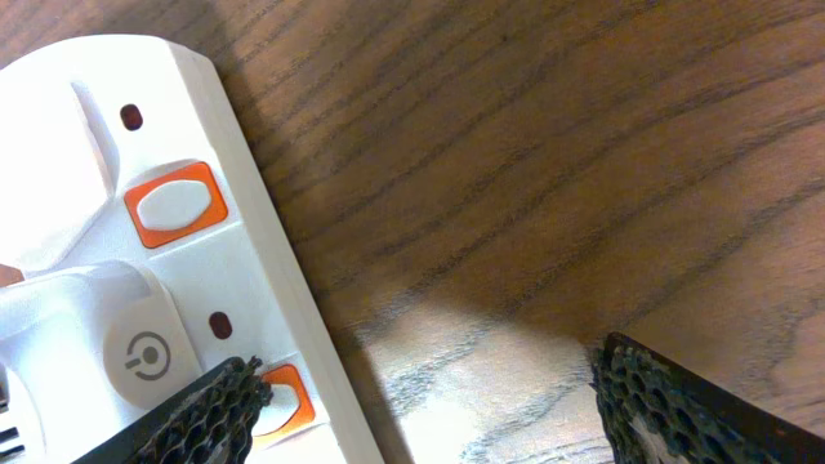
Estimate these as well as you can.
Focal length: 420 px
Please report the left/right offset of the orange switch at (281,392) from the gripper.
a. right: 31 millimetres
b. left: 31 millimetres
b. left: 31 millimetres

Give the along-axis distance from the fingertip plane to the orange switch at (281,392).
5 millimetres

